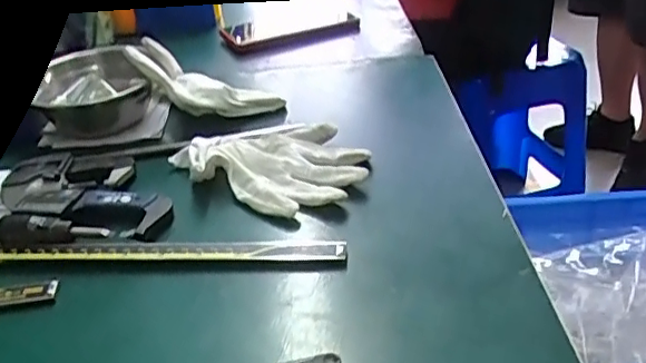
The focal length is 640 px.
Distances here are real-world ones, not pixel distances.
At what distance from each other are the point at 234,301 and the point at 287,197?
0.095 m

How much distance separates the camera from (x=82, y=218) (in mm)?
442

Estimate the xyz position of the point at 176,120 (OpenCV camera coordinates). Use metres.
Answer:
(-0.134, -0.056, 0.584)

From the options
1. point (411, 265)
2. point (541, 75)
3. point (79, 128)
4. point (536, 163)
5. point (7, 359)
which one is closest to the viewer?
point (7, 359)

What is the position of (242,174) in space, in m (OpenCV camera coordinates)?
(-0.059, -0.005, 0.468)

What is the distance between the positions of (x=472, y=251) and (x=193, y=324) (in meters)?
0.175

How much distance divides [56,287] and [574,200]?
0.623 meters

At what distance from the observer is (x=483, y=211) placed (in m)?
0.431

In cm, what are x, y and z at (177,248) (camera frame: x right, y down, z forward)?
(-9.4, 4.4, 41.2)

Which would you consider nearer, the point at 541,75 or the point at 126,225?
the point at 126,225

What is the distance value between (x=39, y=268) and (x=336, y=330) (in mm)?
203

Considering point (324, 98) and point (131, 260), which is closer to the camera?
point (131, 260)

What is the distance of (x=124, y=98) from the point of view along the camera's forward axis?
1.797 ft

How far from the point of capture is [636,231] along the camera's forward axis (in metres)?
0.747

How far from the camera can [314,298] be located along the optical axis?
1.227 ft

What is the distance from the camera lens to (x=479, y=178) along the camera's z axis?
46.7 centimetres

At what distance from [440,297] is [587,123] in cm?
123.6

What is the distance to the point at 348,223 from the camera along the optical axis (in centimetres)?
44.2

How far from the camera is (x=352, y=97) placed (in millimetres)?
652

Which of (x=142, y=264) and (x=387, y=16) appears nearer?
(x=142, y=264)

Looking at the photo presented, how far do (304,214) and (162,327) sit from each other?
12.5 centimetres

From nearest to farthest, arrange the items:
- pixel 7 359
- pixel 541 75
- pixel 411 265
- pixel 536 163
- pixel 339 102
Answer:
1. pixel 7 359
2. pixel 411 265
3. pixel 339 102
4. pixel 541 75
5. pixel 536 163

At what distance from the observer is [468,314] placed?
0.354 metres
